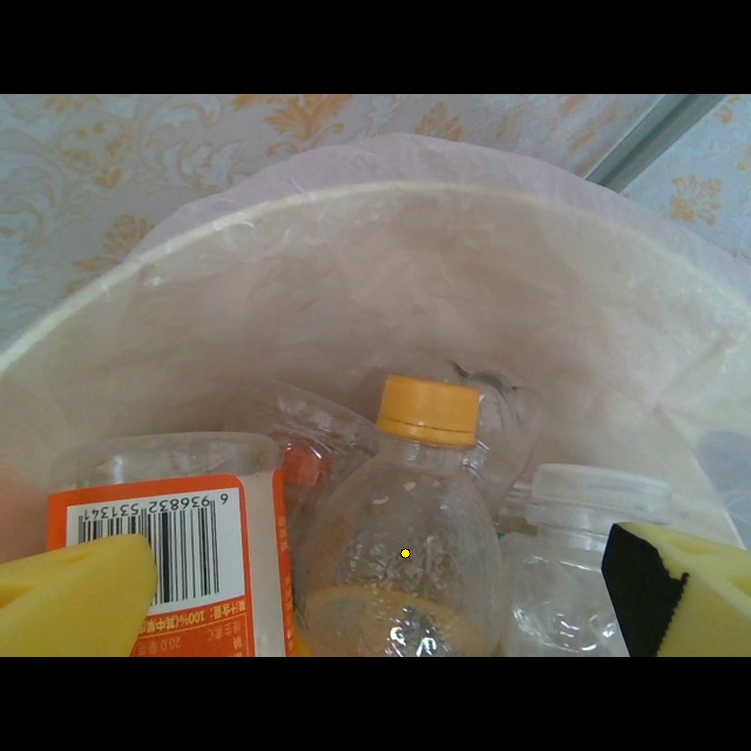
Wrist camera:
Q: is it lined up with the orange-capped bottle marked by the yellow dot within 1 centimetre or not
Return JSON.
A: {"result": false}
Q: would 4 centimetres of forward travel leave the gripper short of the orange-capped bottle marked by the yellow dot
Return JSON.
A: {"result": false}
